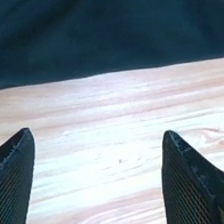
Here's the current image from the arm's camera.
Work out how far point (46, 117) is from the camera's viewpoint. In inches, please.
11.7 inches
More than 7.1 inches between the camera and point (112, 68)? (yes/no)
yes
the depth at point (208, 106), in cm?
34.2 centimeters
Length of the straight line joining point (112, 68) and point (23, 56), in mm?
60 millimeters
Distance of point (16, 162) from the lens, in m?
0.116 meters
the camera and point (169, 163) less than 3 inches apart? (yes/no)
no
